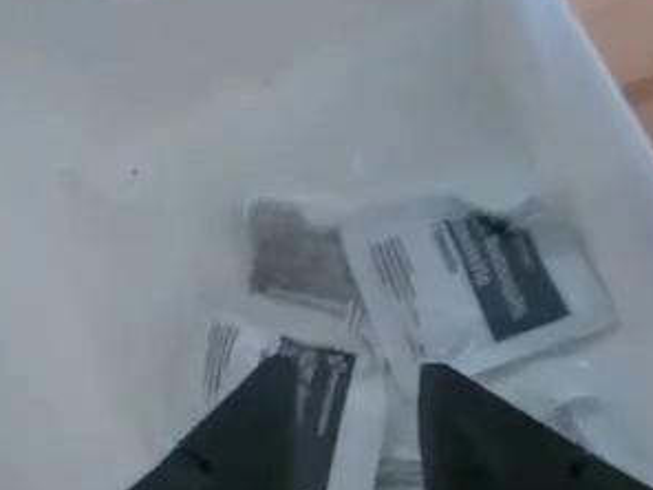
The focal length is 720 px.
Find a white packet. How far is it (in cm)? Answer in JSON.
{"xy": [482, 290], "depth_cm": 18.2}
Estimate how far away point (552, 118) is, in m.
0.176
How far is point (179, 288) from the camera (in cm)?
20.0
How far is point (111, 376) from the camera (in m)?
0.192
